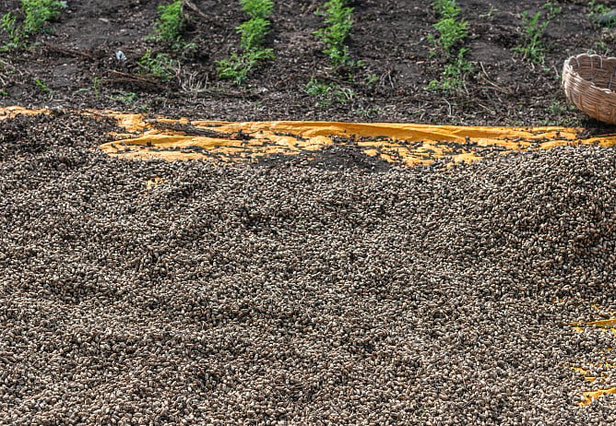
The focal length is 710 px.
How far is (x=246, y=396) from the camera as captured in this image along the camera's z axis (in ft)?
10.5

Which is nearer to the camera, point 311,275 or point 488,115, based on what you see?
point 311,275

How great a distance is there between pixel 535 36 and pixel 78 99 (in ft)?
13.0

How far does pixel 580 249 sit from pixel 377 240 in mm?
1112

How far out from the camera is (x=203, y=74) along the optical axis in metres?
5.93

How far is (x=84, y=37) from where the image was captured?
6464mm

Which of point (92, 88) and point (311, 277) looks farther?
point (92, 88)

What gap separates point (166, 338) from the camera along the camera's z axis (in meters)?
3.47

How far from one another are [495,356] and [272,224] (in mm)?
1491

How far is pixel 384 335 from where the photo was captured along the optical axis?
352cm

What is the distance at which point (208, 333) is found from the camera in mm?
3507

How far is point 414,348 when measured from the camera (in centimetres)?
344

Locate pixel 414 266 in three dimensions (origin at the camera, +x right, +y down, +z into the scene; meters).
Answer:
(0.58, 0.29, 3.89)

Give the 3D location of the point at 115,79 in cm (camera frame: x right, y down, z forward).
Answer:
(-155, -107, 577)

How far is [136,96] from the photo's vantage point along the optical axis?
18.5 feet

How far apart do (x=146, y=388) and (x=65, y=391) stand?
349 mm

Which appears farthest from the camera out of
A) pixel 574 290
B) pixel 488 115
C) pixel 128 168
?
pixel 488 115

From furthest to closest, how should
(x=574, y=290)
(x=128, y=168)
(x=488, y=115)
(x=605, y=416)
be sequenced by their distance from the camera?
(x=488, y=115), (x=128, y=168), (x=574, y=290), (x=605, y=416)

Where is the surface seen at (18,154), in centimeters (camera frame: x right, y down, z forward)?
(-194, -39, 482)

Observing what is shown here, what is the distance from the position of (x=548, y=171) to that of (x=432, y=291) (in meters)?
1.07

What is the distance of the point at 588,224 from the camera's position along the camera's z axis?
3.93 metres

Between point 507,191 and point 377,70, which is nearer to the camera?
point 507,191

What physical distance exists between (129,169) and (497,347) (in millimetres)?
2551
